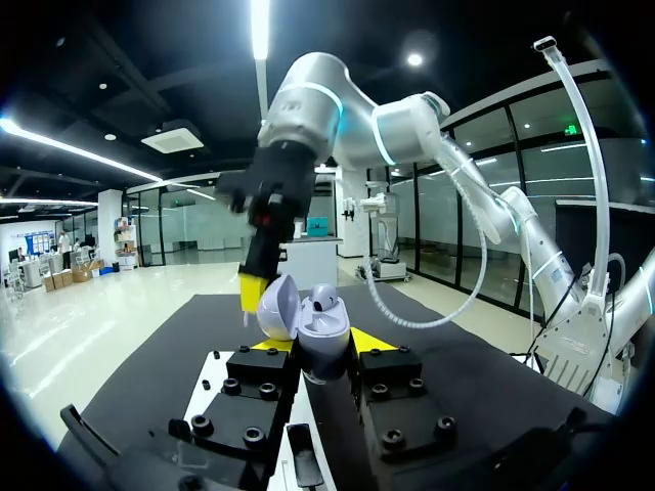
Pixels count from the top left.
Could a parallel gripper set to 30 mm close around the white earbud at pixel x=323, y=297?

yes

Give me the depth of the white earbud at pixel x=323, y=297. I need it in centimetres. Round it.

approx. 11 cm

